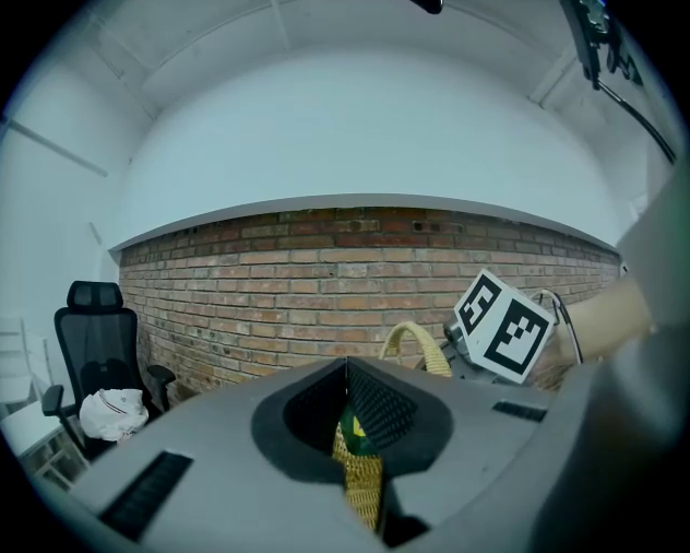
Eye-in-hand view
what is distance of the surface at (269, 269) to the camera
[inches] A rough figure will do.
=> ~25 in
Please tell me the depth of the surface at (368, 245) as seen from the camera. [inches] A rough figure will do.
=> ~24 in
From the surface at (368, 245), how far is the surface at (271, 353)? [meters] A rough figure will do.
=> ~0.58 m
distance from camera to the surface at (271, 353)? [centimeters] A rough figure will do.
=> ~60 cm
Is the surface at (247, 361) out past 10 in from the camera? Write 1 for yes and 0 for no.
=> 1
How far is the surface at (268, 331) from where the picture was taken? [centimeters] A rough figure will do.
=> ~61 cm
